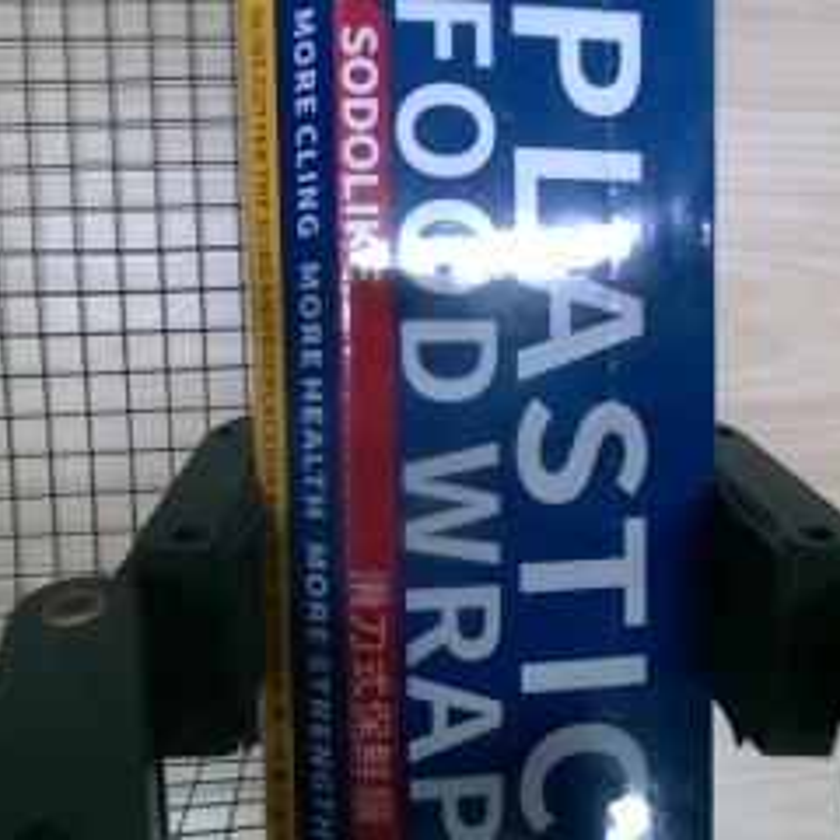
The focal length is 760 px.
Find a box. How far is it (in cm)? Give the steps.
Position in the image: (477, 134)
Edge pixels: (257, 419), (712, 419)
Span in the image = 712 − 257 = 455 px
Actual span ≈ 4.9 cm
Distance = focal length × actual span / span in the image = 760 × 4.9 / 455 = 8.2 cm
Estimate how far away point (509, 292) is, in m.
0.078
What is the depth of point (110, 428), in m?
0.246
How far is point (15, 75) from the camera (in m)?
0.234
